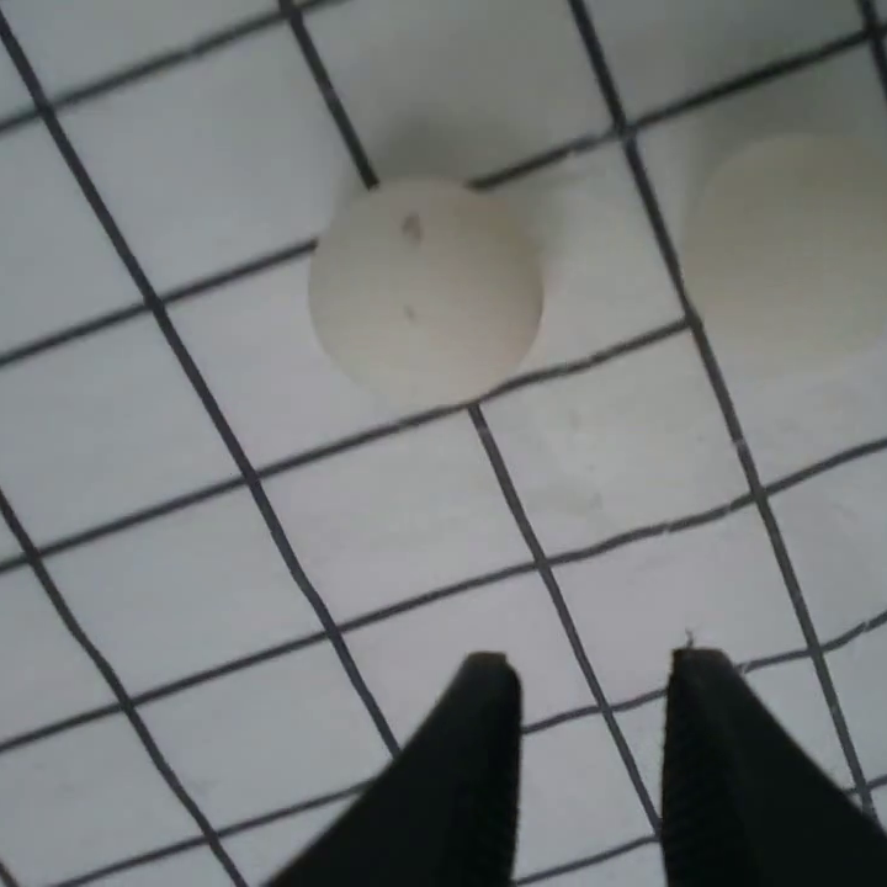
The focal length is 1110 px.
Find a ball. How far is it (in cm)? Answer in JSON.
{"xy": [426, 287], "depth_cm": 19.5}
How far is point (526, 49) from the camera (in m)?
0.202
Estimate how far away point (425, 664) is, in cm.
24.2
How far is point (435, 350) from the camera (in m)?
0.198
